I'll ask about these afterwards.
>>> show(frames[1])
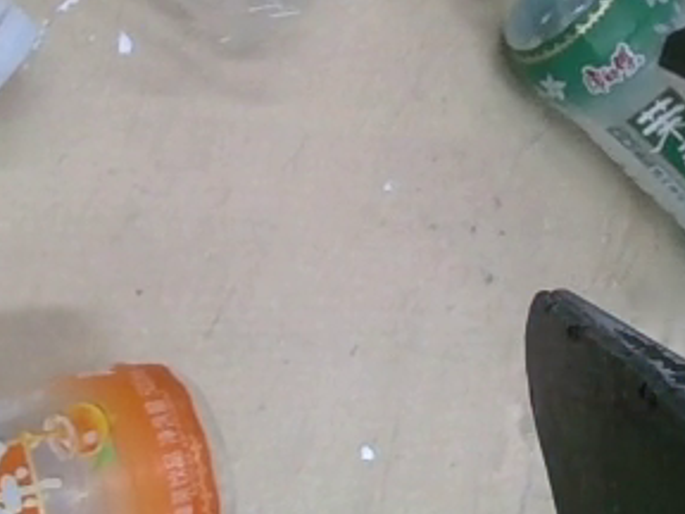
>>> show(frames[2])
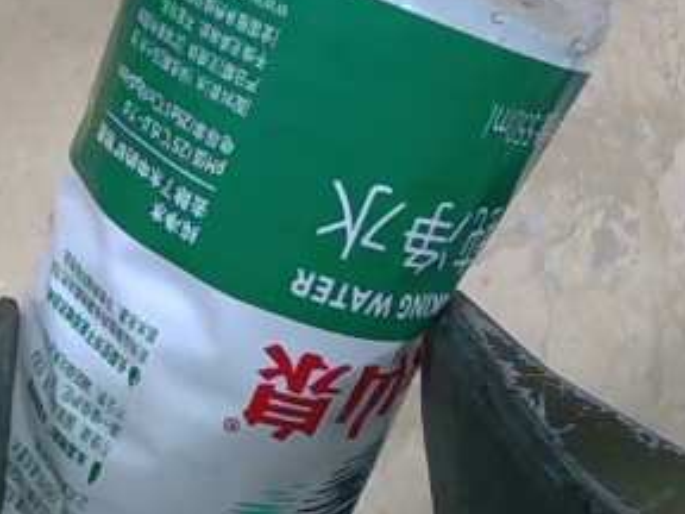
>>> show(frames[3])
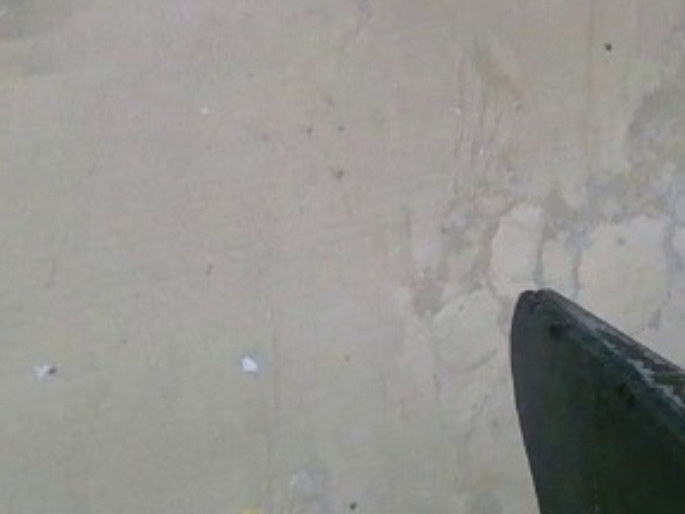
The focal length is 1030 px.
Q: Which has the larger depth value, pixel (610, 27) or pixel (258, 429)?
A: pixel (610, 27)
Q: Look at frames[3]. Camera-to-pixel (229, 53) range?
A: roughly 38.9 cm
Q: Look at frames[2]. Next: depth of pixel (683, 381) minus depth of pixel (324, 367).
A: roughly 33.6 cm
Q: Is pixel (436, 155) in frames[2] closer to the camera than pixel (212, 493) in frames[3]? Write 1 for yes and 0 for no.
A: 1
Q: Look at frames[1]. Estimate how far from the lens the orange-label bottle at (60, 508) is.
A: roughly 24.5 cm
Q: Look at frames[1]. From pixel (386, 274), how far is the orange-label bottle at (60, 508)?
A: roughly 16.4 cm
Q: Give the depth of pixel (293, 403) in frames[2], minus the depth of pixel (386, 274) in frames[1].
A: -25.3 cm
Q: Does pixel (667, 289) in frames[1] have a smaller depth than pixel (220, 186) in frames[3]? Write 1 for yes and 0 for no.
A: 0
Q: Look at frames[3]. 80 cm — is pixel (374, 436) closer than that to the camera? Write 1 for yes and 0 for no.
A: 1
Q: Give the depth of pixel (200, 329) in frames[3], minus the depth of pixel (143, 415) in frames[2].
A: 23.9 cm
